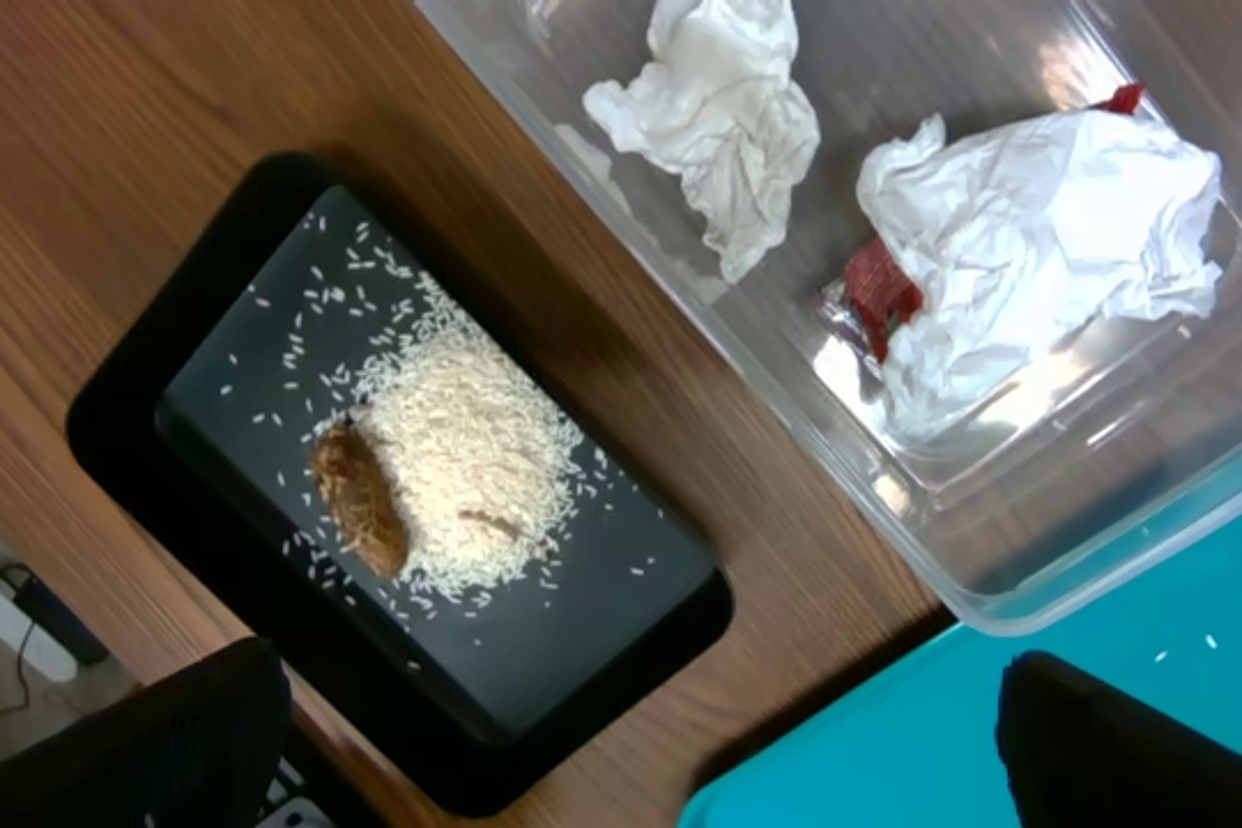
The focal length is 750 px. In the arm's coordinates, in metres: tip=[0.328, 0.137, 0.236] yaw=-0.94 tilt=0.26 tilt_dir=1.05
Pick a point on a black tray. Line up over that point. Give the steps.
Black tray: pixel (599, 619)
Spot straight below the gripper: (705, 376)
Error right in the image: about -0.048 m
Error up in the image: about -0.122 m
Image right, in the arm's axes = (cos(yaw), sin(yaw)) = (cos(-0.94), sin(-0.94)) = (0.590, -0.808)
Image up, in the arm's axes = (-sin(yaw), cos(yaw)) = (0.808, 0.590)
Move = error right * image right + error up * image up = -0.048 * (0.590, -0.808) + (-0.122) * (0.808, 0.590) = (-0.127, -0.033) m
Goal = tip + move = (0.328, 0.137) + (-0.127, -0.033) = (0.201, 0.104) m
Length of the move = sqrt((-0.127)^2 + (-0.033)^2) = 0.131 m
Lined up already (within 0.02 m)? 0.131 >= 0.02, so no
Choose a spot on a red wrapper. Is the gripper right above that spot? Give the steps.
Red wrapper: pixel (879, 288)
Spot straight below the gripper: (705, 376)
Error right in the image: about 0.064 m
Error up in the image: about 0.041 m
Image right, in the arm's axes = (cos(yaw), sin(yaw)) = (cos(-0.94), sin(-0.94)) = (0.590, -0.808)
Image up, in the arm's axes = (-sin(yaw), cos(yaw)) = (0.808, 0.590)
Move = error right * image right + error up * image up = 0.064 * (0.590, -0.808) + 0.041 * (0.808, 0.590) = (0.071, -0.028) m
Goal = tip + move = (0.328, 0.137) + (0.071, -0.028) = (0.399, 0.109) m
Length of the move = sqrt(0.071^2 + (-0.028)^2) = 0.076 m
Lined up (within 0.02 m)? 0.076 >= 0.02, so no
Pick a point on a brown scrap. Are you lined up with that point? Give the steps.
Brown scrap: pixel (362, 500)
Spot straight below the gripper: (705, 376)
Error right in the image: about -0.156 m
Error up in the image: about -0.061 m
Image right, in the arm's axes = (cos(yaw), sin(yaw)) = (cos(-0.94), sin(-0.94)) = (0.590, -0.808)
Image up, in the arm's axes = (-sin(yaw), cos(yaw)) = (0.808, 0.590)
Move = error right * image right + error up * image up = -0.156 * (0.590, -0.808) + (-0.061) * (0.808, 0.590) = (-0.141, 0.090) m
Goal = tip + move = (0.328, 0.137) + (-0.141, 0.090) = (0.187, 0.227) m
Length of the move = sqrt((-0.141)^2 + 0.090^2) = 0.167 m
Lined up (within 0.02 m)? 0.167 >= 0.02, so no
